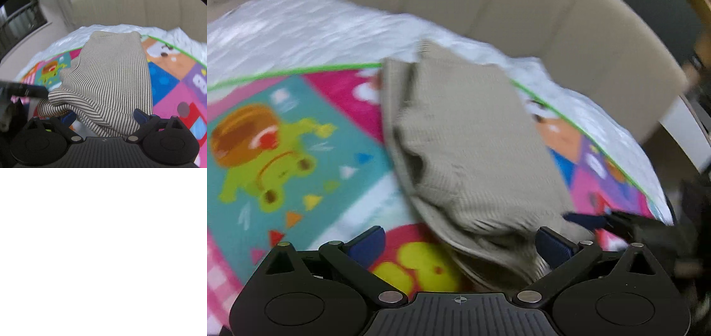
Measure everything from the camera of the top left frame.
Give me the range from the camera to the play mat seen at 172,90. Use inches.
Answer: 6in
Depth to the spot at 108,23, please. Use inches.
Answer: 21in
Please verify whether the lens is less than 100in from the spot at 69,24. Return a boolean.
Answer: true
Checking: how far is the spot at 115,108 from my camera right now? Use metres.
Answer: 0.13m
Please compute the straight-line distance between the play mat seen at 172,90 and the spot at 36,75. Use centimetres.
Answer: 47cm
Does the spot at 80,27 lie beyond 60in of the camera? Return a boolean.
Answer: false
